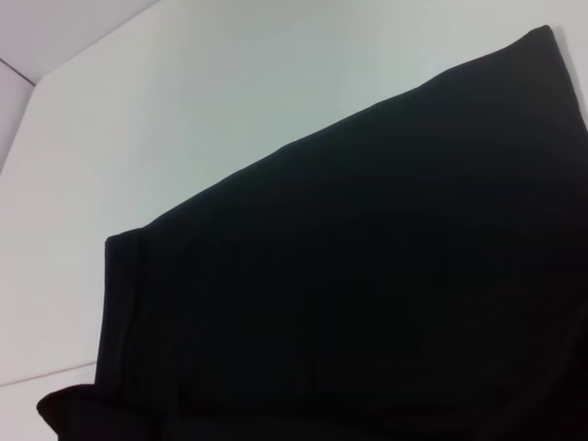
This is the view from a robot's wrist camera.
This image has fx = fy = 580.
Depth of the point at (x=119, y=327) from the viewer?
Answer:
579 mm
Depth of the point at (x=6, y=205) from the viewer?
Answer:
913 mm
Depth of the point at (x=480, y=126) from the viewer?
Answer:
431 mm
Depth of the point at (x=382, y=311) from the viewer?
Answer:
406 mm
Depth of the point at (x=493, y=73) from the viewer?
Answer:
448 mm
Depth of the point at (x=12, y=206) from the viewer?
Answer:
895 mm
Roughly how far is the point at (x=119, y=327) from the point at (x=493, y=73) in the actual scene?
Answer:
412 mm
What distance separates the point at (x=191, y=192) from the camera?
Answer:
618 mm
